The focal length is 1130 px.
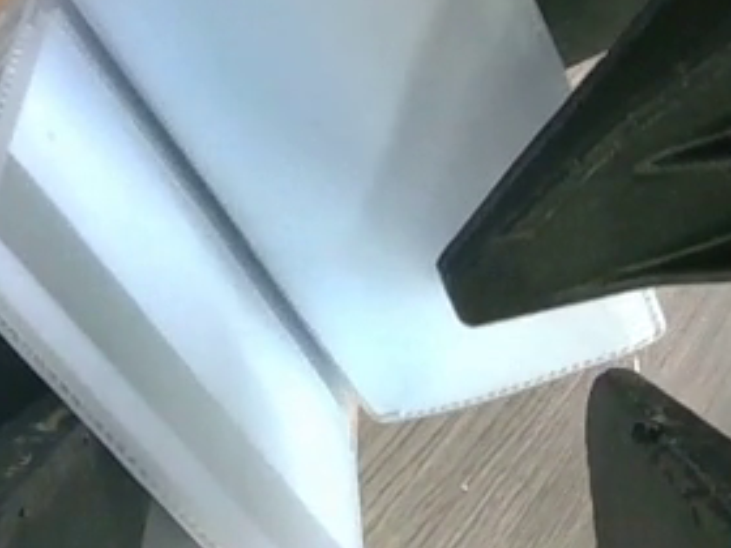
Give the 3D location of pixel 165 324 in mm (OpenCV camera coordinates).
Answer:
(-25, 6, 141)

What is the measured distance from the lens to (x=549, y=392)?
28.3 centimetres

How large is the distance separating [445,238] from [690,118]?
4.1cm

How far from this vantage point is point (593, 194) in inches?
5.69

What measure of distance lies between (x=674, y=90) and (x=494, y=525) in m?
0.152

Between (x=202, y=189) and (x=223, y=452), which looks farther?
(x=202, y=189)

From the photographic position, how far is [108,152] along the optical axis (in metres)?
0.144

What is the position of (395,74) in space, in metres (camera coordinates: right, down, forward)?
(0.004, -0.026, 0.148)

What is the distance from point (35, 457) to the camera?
107 millimetres

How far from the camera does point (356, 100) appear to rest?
151 mm

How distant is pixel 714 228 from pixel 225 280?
69 millimetres

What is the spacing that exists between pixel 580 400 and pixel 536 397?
26 mm

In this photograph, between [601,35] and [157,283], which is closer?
[157,283]

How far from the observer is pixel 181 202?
158 mm

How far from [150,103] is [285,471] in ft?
0.179

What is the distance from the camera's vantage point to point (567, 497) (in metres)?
0.292

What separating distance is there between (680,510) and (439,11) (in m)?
0.072

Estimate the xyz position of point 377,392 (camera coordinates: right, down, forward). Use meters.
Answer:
(0.002, 0.019, 0.183)

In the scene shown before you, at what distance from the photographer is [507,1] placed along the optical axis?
5.72 inches

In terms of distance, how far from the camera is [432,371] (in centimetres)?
17.9

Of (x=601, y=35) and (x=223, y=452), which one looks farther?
(x=601, y=35)
